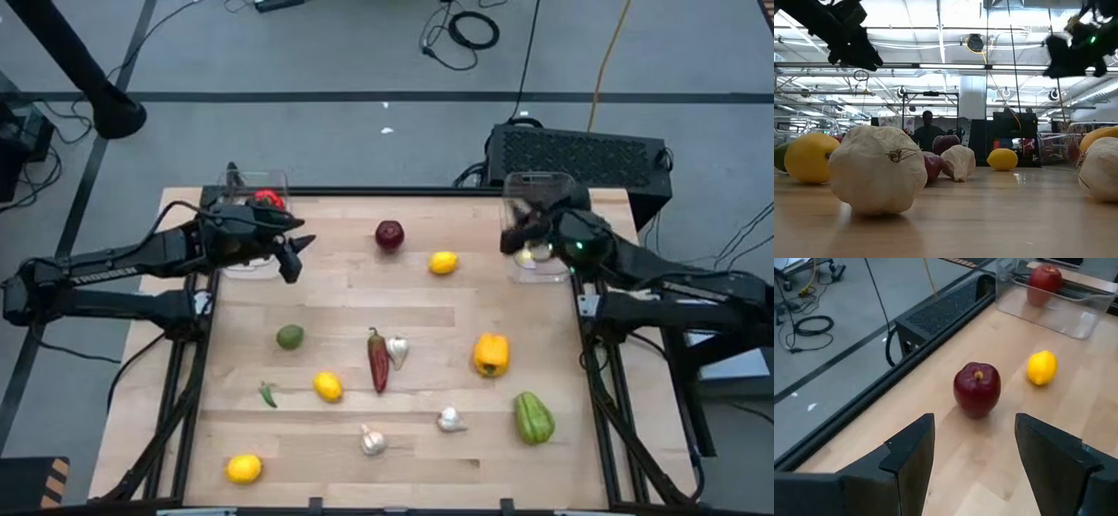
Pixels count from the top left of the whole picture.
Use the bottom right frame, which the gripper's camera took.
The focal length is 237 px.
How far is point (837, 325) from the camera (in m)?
1.981
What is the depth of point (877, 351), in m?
1.764
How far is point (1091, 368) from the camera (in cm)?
45.2
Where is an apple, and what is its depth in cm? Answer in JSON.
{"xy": [977, 388], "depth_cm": 32.2}
